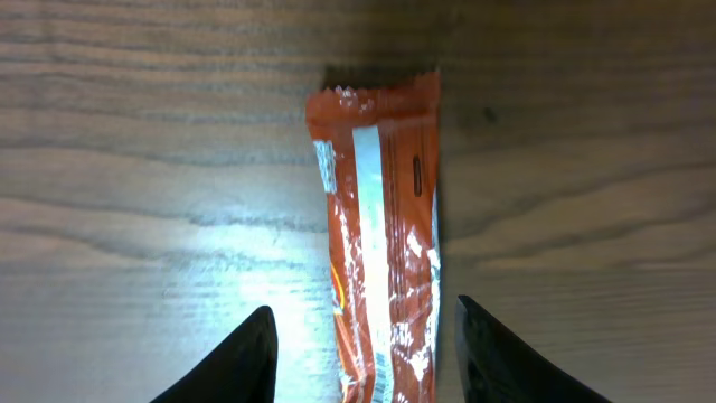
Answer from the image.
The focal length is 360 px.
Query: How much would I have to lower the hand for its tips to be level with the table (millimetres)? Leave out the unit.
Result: 68
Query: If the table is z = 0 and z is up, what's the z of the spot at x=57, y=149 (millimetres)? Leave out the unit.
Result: 0
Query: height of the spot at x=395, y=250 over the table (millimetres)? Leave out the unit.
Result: 19
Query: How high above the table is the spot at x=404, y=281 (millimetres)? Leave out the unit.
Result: 20
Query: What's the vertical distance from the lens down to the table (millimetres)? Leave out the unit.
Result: 147
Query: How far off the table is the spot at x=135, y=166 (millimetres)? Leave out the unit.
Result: 0
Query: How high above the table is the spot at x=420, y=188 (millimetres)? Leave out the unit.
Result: 16
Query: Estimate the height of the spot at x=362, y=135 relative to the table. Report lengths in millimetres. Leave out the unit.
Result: 16
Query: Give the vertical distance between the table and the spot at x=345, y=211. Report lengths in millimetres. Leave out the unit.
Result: 17
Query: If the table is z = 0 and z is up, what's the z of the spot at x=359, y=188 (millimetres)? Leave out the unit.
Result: 18
